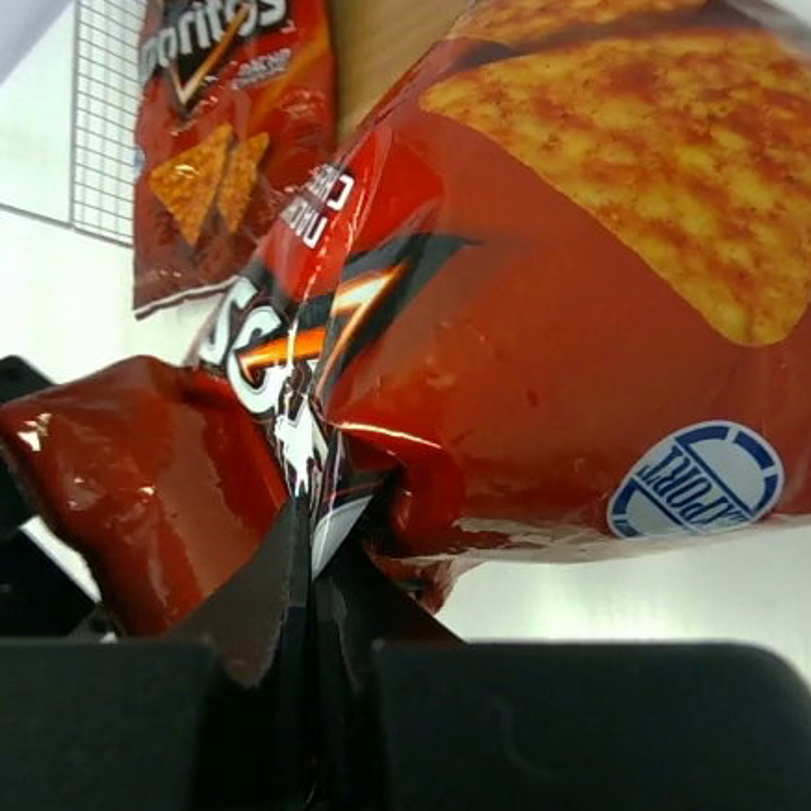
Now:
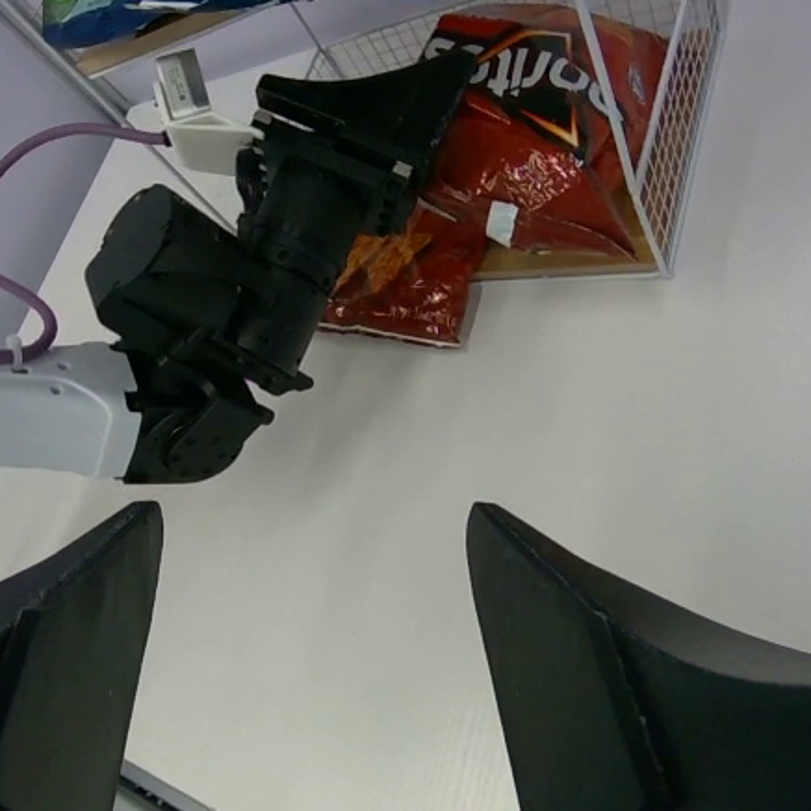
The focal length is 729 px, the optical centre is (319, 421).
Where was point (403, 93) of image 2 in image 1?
moved
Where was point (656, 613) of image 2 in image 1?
on the gripper
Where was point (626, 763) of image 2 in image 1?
on the gripper
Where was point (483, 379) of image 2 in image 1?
hidden
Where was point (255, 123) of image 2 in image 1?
moved
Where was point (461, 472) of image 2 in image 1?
hidden
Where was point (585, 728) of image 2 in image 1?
on the gripper
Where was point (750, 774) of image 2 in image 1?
on the gripper
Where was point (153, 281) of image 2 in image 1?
moved
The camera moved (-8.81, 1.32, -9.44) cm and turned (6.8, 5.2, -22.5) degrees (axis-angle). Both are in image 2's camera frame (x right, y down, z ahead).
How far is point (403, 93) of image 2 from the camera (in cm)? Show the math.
Same point in image 1: it moved, so can't triangulate
Depth by eye ≈ 37.5 cm
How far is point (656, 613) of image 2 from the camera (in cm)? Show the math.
Same point in image 1: it moves with the camera, so can't triangulate
Depth by eye ≈ 8.7 cm
